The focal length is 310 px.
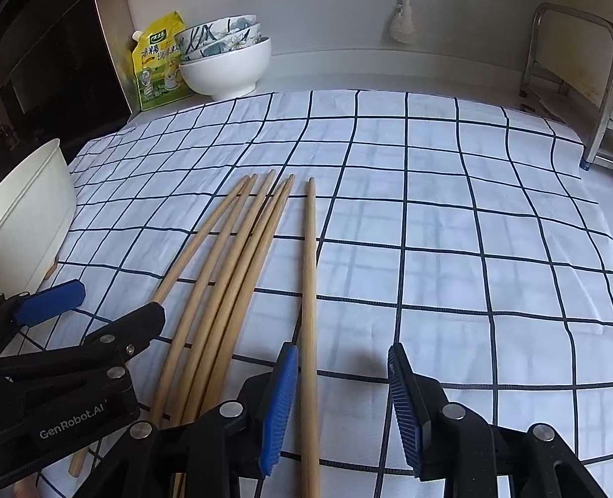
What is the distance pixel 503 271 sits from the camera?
142 millimetres

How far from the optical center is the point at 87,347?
9.2 centimetres

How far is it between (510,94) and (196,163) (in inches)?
17.35

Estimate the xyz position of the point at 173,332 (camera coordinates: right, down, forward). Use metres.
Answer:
(-0.074, 0.043, 0.151)

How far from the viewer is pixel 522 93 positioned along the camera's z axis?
1.096 feet

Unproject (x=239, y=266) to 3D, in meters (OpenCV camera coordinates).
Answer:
(-0.037, 0.009, 0.167)

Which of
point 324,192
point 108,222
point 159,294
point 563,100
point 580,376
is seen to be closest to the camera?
point 580,376

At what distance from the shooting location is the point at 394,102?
0.831ft

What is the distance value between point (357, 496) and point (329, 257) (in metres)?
0.12

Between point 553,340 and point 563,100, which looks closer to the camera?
point 553,340

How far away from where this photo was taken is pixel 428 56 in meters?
0.36

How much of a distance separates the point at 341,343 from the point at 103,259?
0.639 ft

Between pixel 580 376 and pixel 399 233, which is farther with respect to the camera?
pixel 399 233

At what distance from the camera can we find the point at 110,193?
277 mm

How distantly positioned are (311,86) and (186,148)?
0.636 feet

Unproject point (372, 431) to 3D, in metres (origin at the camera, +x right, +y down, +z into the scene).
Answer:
(0.025, 0.073, 0.104)

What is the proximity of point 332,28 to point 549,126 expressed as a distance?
1.106 ft

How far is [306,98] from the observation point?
0.934 ft

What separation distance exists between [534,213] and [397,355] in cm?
15.6

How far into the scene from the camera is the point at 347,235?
7.00 inches

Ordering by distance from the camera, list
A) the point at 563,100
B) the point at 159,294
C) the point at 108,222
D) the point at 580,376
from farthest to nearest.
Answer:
the point at 563,100 > the point at 108,222 > the point at 159,294 > the point at 580,376

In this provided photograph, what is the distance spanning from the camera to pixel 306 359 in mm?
129
